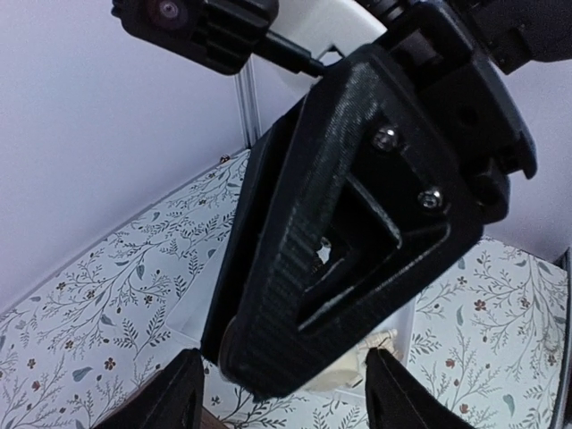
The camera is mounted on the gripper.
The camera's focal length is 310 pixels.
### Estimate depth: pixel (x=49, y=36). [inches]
The camera is 12.3 inches from pixel (x=49, y=36).

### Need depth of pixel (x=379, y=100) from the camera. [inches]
Somewhere near 2.7 inches.

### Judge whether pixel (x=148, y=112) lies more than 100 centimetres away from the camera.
no

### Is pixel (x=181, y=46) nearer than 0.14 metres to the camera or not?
yes

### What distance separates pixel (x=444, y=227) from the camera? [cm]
Looks like 7.5 centimetres.

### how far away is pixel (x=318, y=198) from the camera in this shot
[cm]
It's about 6.2 centimetres away.

